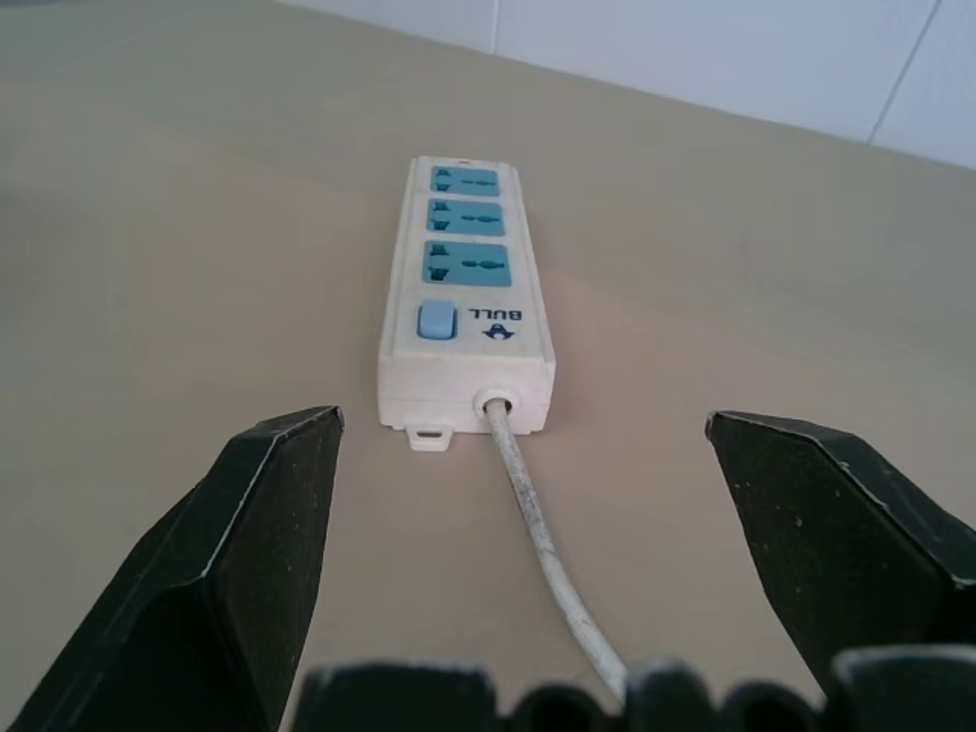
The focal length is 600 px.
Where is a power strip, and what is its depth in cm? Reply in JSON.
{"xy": [465, 342], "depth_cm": 21.0}
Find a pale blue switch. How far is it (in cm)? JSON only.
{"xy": [438, 316], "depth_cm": 21.2}
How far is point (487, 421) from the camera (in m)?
0.221
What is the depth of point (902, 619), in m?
0.062
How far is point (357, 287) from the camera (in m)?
0.301
